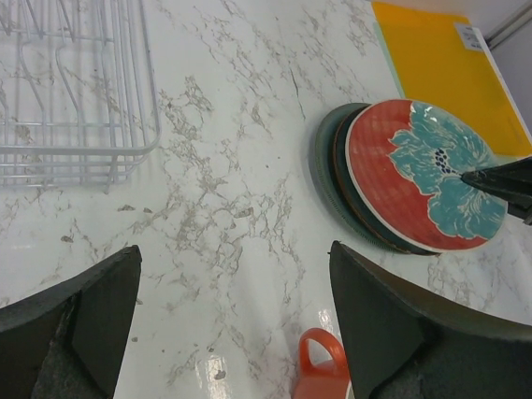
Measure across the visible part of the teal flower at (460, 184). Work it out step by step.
Actual size ~ 18.8 cm
Endpoints: (410, 112), (494, 233)
Size in the image = sqrt((494 - 410)**2 + (233 - 112)**2) = 147 px
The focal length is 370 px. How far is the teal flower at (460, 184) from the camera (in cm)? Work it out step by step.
Depth = focal length * actual size / size in the image = 370 * 18.8 / 147 = 47.3 cm
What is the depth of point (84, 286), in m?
0.10
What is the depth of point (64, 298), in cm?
9.1
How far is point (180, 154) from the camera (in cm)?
40.9
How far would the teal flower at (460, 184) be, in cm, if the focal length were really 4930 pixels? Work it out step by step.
Depth = focal length * actual size / size in the image = 4930 * 18.8 / 147 = 630.5 cm
